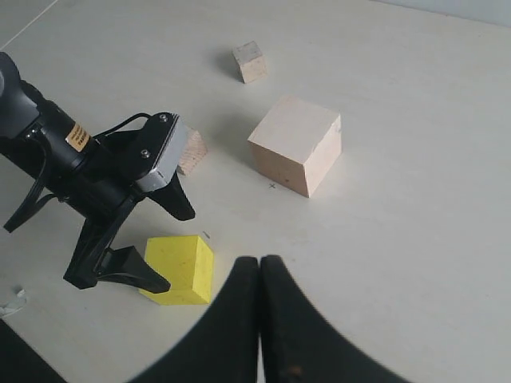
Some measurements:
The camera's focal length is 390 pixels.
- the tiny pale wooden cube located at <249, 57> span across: 0.039 m
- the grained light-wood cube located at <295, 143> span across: 0.107 m
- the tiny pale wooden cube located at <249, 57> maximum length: 0.055 m
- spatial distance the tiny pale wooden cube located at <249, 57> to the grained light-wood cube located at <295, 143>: 0.215 m
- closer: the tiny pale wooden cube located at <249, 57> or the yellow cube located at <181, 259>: the yellow cube
